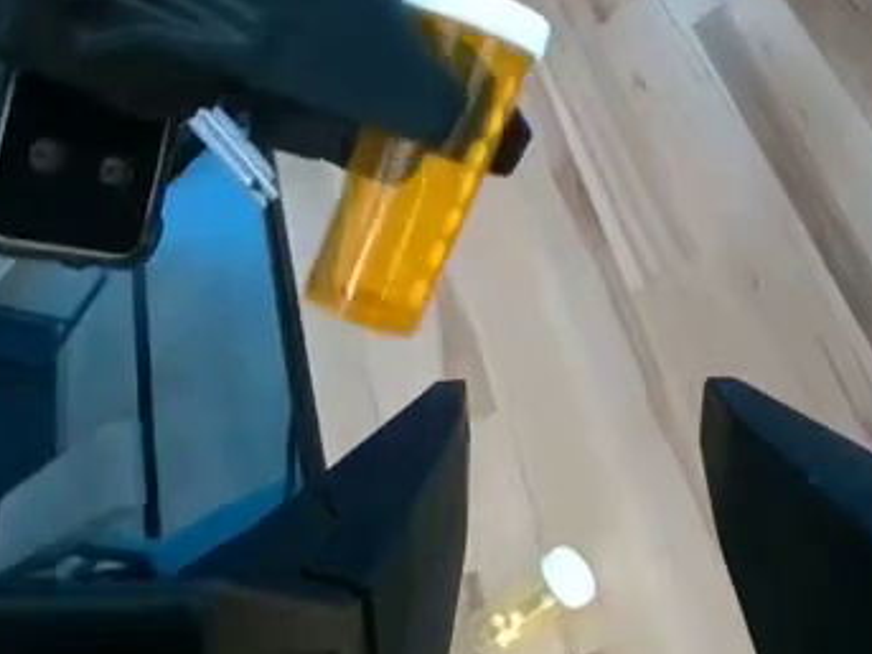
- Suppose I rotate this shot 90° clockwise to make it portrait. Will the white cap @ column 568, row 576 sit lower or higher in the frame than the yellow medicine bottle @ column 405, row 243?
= lower
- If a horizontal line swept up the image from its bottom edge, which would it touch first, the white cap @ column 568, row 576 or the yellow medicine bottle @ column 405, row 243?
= the white cap
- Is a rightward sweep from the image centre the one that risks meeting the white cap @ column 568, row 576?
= yes
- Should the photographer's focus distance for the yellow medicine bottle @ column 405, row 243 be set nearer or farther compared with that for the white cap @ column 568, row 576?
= nearer
